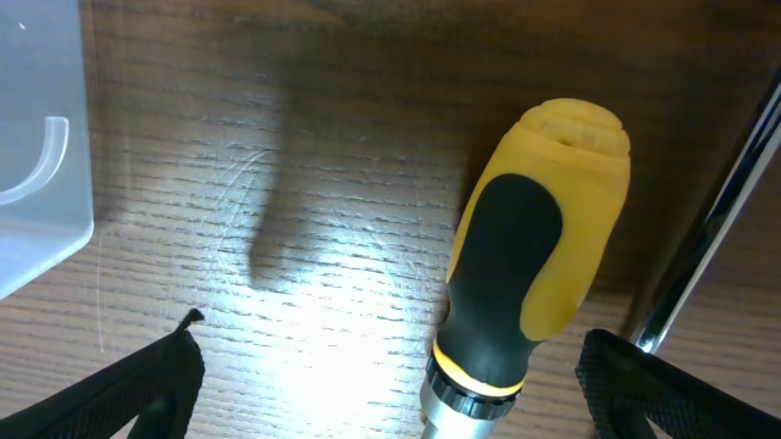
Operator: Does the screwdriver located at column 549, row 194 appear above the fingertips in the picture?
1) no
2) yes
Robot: 2
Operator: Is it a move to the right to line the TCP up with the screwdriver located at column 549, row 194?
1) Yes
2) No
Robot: 1
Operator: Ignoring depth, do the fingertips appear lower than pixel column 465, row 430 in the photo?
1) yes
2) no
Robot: 2
